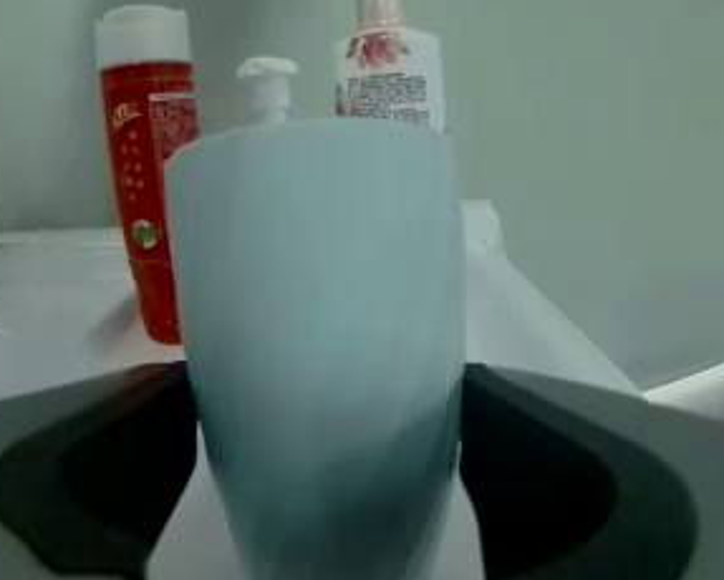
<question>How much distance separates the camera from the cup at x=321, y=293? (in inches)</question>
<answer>It's about 2.7 in away.</answer>
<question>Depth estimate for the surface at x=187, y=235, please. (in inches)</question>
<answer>Roughly 2.8 in.</answer>
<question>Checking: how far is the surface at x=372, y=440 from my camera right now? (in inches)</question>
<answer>It's 3.0 in away.</answer>
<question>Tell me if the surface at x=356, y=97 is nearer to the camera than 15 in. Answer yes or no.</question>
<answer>Yes.</answer>
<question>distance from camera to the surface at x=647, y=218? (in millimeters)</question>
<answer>It's roughly 453 mm from the lens.</answer>
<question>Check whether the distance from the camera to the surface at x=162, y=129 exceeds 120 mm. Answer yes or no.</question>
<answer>Yes.</answer>
